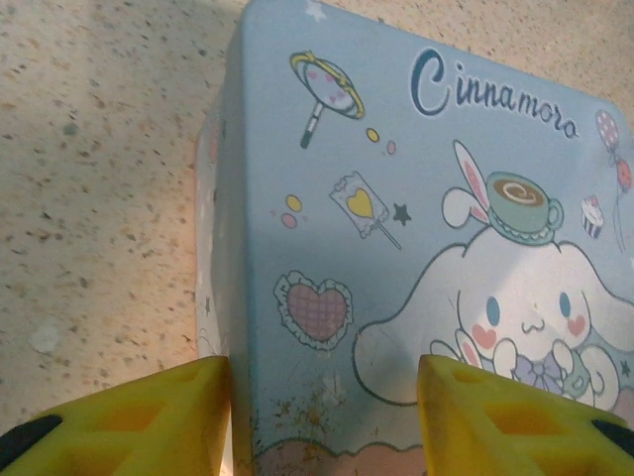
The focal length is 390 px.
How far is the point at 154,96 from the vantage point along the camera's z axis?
0.495 ft

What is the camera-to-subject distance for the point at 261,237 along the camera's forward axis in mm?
85

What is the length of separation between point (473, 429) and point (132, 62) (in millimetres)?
164

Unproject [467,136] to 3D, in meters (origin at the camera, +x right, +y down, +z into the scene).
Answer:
(0.046, -0.031, 0.118)

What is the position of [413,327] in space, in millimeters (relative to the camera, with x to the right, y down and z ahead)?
(25, 23, 100)

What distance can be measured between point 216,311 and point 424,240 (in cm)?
6.1

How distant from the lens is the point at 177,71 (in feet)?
0.515

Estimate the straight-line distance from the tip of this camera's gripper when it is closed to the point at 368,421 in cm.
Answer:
1.4

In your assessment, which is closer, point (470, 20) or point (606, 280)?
point (606, 280)

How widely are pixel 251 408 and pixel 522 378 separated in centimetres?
8.6

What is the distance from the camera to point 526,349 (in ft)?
0.389

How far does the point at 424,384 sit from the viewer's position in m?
0.086

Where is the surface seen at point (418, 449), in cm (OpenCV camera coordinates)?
(2.5, 5.2, 9.4)

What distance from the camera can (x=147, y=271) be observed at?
13.8cm

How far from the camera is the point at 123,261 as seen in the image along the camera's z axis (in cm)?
13.5

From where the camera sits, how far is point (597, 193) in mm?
144

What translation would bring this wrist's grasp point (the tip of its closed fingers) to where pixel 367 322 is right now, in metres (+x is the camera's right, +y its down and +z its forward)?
(0.011, -0.014, 0.000)

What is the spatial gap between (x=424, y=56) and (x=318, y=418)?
0.103 metres

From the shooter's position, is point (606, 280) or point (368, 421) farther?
point (606, 280)

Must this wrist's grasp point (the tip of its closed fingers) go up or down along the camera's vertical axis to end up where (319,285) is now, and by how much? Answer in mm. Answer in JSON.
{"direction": "up", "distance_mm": 23}

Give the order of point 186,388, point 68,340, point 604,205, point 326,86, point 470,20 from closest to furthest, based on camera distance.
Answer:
point 186,388 → point 326,86 → point 68,340 → point 604,205 → point 470,20

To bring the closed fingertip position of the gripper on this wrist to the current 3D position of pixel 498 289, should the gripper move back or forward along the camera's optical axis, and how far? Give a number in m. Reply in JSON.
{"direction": "forward", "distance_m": 0.023}

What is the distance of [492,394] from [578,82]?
0.339m

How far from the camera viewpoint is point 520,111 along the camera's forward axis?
13.0cm

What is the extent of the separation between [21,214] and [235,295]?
87 mm

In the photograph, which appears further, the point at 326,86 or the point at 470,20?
the point at 470,20

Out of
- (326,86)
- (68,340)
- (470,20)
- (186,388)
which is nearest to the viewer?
(186,388)
